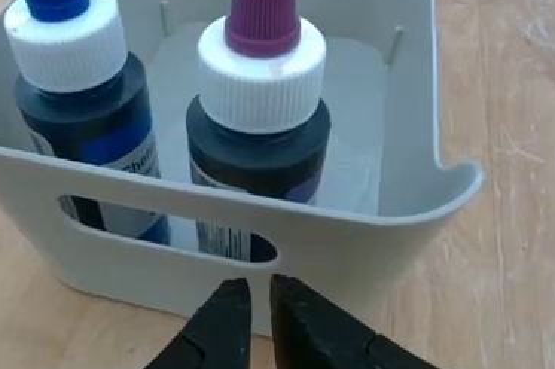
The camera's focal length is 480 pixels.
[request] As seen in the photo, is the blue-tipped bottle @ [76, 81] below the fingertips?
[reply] No.
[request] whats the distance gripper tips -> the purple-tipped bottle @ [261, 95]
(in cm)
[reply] My estimate: 4.3 centimetres.
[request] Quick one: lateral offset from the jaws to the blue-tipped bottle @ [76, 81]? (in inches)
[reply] 1.6 inches to the left to line up with the blue-tipped bottle @ [76, 81].
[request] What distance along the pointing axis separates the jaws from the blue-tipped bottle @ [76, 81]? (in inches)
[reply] Close to 0.8 inches.
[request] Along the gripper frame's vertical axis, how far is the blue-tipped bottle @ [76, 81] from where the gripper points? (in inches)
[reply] The TCP, moving up or down in the tool frame to center on the blue-tipped bottle @ [76, 81], needs to go 1.7 inches up.
